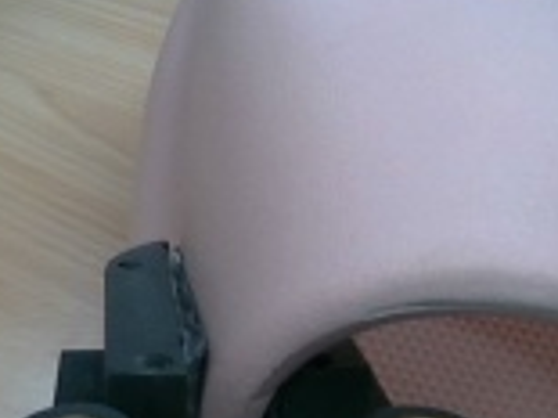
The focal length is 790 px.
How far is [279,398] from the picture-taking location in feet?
0.259

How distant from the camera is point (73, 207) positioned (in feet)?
0.616

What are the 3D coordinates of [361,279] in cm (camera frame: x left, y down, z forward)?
(-0.8, 0.7, 7.7)

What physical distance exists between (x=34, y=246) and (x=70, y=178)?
0.072 ft

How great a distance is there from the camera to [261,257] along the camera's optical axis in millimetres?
85

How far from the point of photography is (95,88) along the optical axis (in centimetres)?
21.1

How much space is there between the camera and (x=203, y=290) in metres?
0.089

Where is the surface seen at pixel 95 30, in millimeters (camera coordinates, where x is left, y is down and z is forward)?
(53, -51, 223)

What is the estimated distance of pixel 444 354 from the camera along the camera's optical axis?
0.180m

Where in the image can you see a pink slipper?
(520, 156)

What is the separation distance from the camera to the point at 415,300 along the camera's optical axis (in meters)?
0.077

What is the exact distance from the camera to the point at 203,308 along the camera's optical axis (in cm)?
8.8

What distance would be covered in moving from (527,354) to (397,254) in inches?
4.34
